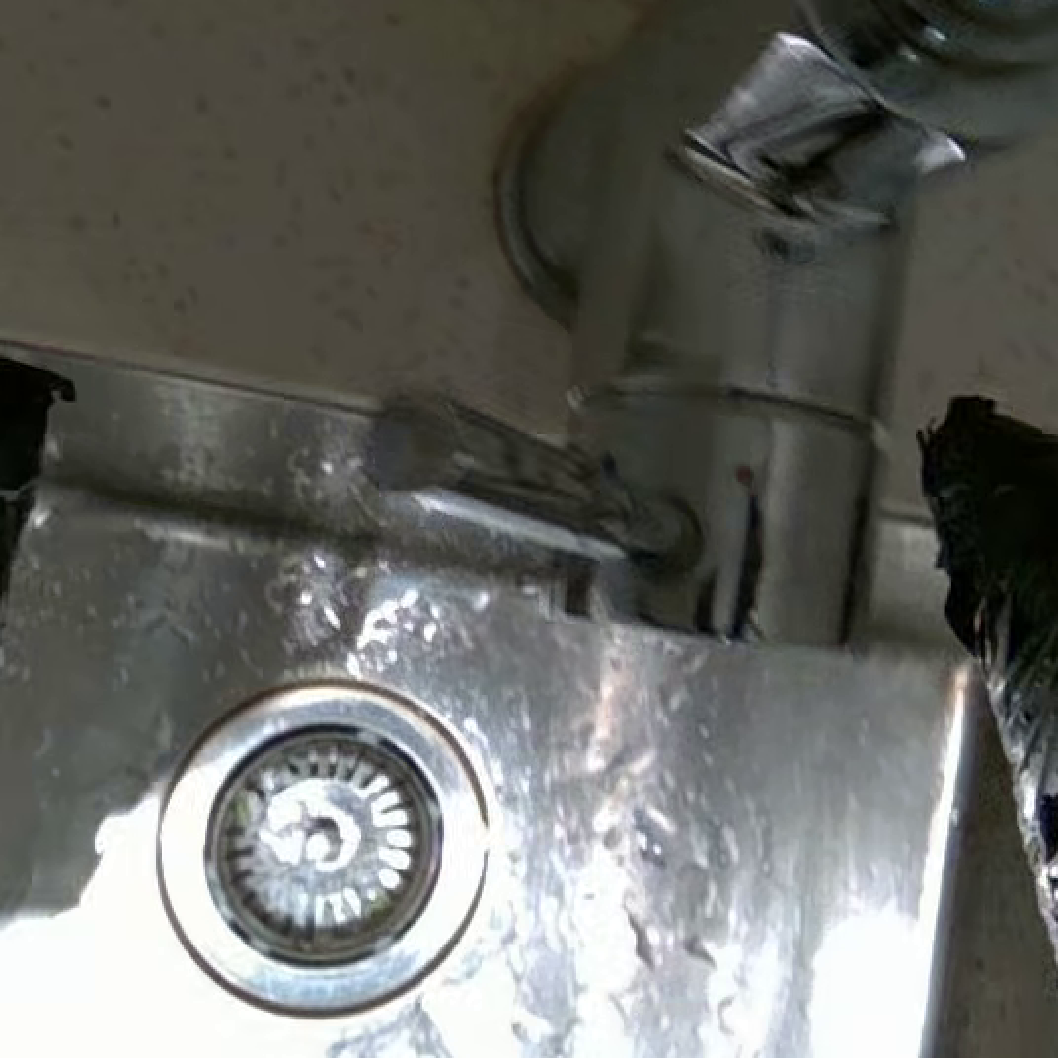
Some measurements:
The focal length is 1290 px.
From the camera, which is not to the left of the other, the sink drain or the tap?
the tap

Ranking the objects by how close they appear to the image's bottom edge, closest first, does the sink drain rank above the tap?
yes

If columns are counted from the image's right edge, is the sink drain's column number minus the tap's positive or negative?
positive

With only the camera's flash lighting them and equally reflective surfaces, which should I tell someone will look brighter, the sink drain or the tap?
the tap

